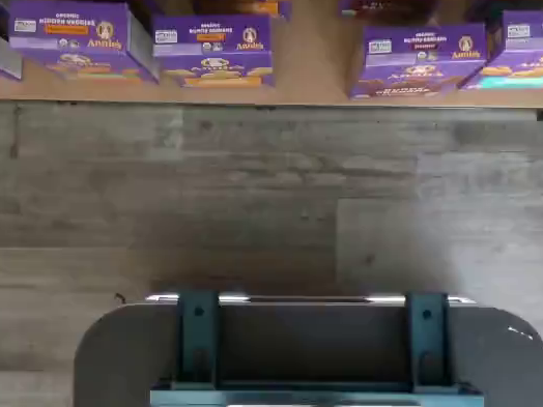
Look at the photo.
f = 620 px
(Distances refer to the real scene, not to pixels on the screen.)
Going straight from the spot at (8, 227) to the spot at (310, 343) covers 0.593 metres.
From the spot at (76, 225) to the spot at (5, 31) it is 0.310 metres.
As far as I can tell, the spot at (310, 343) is 0.667 metres from the camera.
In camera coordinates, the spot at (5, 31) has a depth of 0.933 metres.
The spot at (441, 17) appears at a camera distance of 0.895 metres.
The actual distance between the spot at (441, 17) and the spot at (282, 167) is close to 0.322 metres.
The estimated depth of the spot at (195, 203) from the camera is 1.006 metres.
